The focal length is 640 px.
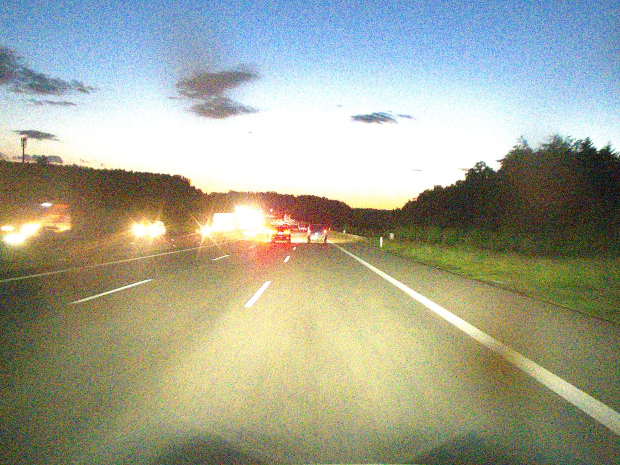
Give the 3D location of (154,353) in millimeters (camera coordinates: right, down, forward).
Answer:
(-1943, 1434, 8014)

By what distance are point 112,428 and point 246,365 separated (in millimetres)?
2427

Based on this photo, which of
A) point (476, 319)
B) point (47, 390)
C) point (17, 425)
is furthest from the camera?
point (476, 319)

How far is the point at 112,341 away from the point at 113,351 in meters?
0.79

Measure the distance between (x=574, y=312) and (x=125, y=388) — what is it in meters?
9.76

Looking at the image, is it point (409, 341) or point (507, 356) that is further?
point (409, 341)

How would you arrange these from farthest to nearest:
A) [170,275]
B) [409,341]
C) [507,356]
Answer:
[170,275] → [409,341] → [507,356]

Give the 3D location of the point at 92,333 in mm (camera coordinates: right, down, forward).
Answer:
(-3162, 1401, 9395)

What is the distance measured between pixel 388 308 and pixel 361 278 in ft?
26.2

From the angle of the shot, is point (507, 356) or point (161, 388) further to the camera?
point (507, 356)

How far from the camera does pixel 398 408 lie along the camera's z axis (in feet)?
18.3

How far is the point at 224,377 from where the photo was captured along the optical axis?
674 cm

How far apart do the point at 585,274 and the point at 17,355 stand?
17180 mm

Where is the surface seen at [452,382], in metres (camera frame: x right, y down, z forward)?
(1.48, 1.49, 6.56)

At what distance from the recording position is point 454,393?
6076 mm

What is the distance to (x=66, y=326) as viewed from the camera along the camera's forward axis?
10.1 m

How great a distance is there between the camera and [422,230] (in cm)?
7870

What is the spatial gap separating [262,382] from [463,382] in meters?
2.08

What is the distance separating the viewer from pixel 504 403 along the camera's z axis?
19.0 ft

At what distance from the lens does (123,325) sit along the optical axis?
10.2 metres

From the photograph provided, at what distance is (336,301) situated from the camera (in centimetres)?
1420

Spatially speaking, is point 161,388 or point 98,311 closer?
point 161,388

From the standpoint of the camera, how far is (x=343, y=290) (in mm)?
16702
